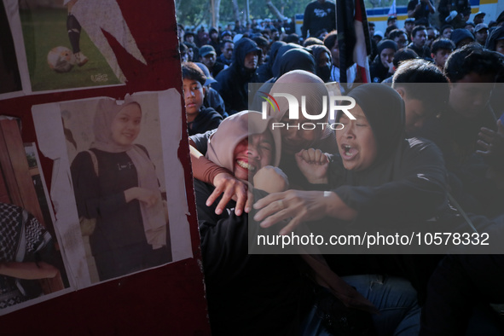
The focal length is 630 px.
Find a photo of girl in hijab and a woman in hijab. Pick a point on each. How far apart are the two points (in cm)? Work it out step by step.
Photo of girl in hijab: at (120, 194), depth ≈ 164.3 cm
Woman in hijab: at (227, 240), depth ≈ 191.0 cm
Gap in the image plane ≈ 30.5 cm
Depth gap = 191.0 - 164.3 = 26.7 cm
Total distance = √(gap in the image plane² + depth gap²) = √(30.5² + 26.7²) = 40.5 cm
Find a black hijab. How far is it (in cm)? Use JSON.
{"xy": [392, 165], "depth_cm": 200.6}
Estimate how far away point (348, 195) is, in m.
1.895
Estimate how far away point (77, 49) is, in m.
1.516
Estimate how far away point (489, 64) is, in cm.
257.5
